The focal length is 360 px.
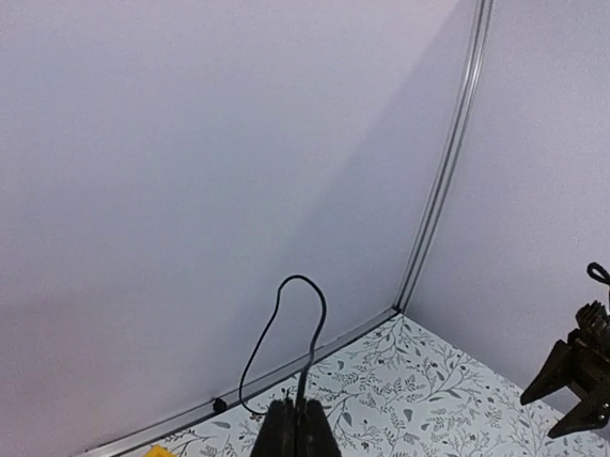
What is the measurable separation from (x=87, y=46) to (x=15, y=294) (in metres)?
0.24

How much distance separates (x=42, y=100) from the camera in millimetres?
231

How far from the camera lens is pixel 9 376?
0.28 meters

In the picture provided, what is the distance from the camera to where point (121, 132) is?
296 millimetres

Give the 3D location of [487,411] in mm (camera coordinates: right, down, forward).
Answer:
(368, 365, 604)

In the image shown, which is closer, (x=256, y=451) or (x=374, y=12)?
(x=256, y=451)

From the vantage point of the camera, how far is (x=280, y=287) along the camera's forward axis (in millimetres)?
556

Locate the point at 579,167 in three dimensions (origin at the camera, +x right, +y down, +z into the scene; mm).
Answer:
(568, -127, 600)

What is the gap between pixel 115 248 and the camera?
13.29 inches

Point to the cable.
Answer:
(324, 310)

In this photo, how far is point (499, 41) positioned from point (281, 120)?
601 mm

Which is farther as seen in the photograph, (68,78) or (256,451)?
(68,78)

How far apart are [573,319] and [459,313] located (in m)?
0.29

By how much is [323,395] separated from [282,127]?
0.45 metres

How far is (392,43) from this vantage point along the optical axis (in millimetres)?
512

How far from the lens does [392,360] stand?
2.354ft

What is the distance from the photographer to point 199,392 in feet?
1.72

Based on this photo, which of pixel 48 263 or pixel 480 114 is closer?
pixel 48 263
